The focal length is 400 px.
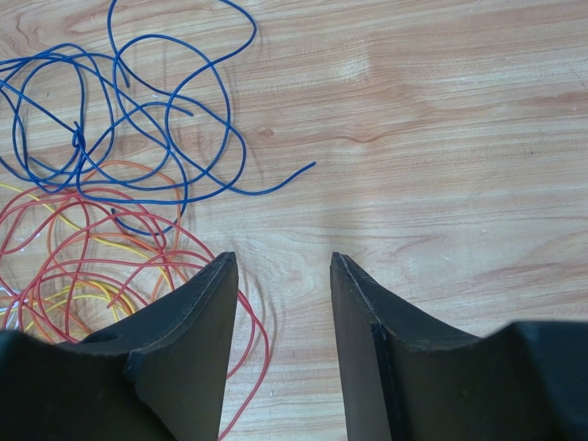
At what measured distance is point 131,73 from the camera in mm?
243

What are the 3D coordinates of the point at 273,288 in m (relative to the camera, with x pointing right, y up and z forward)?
(-0.012, -0.041, 0.239)

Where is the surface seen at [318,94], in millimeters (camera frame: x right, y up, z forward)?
(15, 78, 243)

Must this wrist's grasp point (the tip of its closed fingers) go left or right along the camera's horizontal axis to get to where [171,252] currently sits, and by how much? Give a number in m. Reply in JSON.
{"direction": "left", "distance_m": 0.069}

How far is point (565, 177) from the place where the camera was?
218mm

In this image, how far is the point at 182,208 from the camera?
249 mm

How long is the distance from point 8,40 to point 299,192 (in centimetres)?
24.7

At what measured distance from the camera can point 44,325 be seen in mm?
262

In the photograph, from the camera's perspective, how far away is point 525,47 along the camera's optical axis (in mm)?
226

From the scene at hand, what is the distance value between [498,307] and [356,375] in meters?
0.161

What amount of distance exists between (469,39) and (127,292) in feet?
0.857

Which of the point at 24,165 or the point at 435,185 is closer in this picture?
the point at 435,185

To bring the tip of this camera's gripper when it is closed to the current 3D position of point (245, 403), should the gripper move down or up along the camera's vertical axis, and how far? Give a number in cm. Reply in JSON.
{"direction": "down", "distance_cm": 9.3}

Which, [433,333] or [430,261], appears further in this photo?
[430,261]

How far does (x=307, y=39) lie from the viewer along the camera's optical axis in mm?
247

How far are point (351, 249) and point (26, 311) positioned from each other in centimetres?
22.5

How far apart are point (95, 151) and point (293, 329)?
0.584 ft

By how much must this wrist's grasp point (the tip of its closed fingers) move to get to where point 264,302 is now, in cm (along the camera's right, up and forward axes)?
(-1.3, -3.3, 8.9)

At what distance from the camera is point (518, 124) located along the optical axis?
224 mm

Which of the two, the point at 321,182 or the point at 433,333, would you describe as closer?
the point at 433,333

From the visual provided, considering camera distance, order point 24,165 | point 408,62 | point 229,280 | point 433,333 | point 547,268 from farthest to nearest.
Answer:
point 24,165
point 408,62
point 547,268
point 229,280
point 433,333

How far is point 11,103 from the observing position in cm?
26.8

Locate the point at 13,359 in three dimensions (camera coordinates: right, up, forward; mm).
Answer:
(-24, -12, 33)

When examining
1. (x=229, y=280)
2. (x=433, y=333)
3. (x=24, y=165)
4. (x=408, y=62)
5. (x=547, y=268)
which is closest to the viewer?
(x=433, y=333)

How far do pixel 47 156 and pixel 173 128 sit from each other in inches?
3.79

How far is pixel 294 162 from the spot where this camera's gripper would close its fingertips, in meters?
0.107

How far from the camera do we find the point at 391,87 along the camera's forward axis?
23.6 cm
